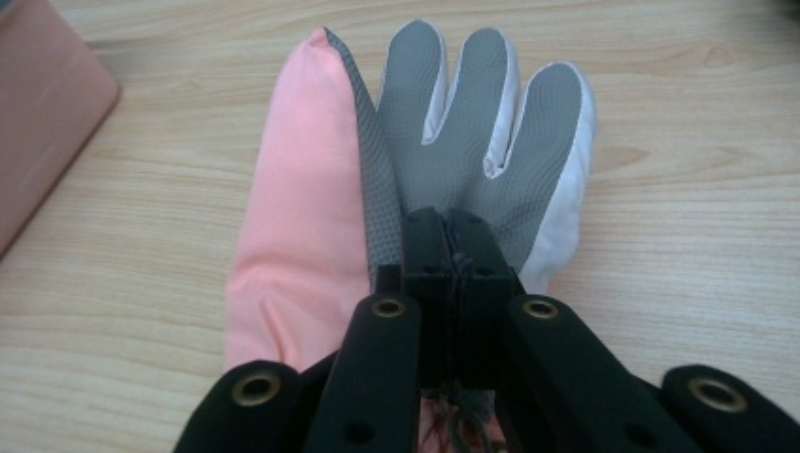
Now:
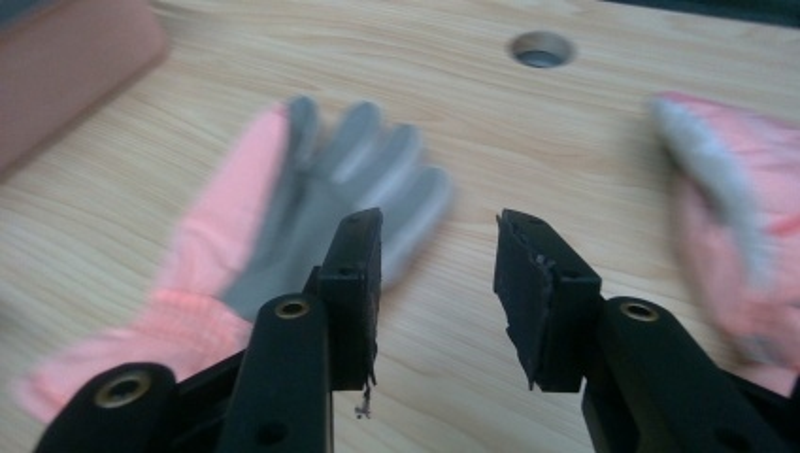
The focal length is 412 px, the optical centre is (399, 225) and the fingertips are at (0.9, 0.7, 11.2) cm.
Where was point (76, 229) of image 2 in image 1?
[89, 341]
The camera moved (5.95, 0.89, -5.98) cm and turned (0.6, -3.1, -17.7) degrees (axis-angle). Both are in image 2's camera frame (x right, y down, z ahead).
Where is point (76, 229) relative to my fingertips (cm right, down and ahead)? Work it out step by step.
Match in image 1: (89, 341)
Lens distortion: small
With the camera's turn undone = (89, 341) rotated by (-0.6, 3.1, 17.7) degrees = (102, 248)
Parallax in x = 102 - 76 = 26 px
Pixels from centre = 102 - 399 = -297 px
Depth = (focal length · move right - pixels from centre · move ahead) / parallax = (412 · 5.95 - (-297) · (-5.98)) / 26 = (2451.4 - 1776.06) / 26 = 675.34 / 26 = 26.0 cm
Right of the camera ≈ -20.7 cm
Down from the camera ≈ 0.2 cm
Offset = (right, down, depth) - fingertips = (-20.7, 0.2, 26.0) - (0.9, 0.7, 11.2) = (-21.6, -0.5, 14.8) cm
Between the fingers? no
